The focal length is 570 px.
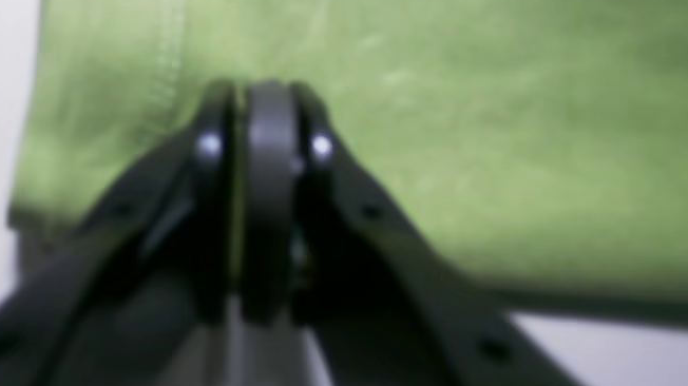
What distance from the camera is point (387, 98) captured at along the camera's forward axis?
0.139m

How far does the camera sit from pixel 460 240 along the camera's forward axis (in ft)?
0.449

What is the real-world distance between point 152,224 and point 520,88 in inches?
4.03

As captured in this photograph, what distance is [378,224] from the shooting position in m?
0.086

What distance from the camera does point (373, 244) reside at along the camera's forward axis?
3.19 inches

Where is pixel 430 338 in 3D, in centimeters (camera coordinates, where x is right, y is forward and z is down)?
(0.9, 6.7, 1.6)

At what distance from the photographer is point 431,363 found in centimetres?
6.7

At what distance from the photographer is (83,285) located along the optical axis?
6.6 cm

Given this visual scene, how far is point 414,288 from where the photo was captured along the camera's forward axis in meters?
0.073

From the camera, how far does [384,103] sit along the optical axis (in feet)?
0.456

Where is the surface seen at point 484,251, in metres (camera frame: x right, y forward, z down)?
(0.031, 0.138, 0.013)

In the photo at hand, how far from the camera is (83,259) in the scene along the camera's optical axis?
70 millimetres

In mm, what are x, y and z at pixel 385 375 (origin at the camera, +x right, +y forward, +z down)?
(5, 78, 24)

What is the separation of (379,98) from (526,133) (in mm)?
37

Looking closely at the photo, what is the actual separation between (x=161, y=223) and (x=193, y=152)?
14 millimetres
